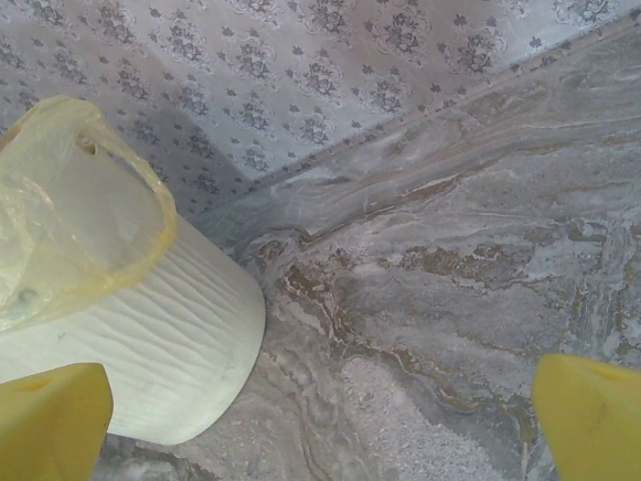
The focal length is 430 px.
The bin at x=128, y=360 is how far from the camera?
A. 365 mm
B. 190 mm
C. 99 mm
D. 702 mm
A
Is the bin at x=128, y=360 left or right of the gripper, and by how much?
A. right 161 mm
B. left 161 mm
B
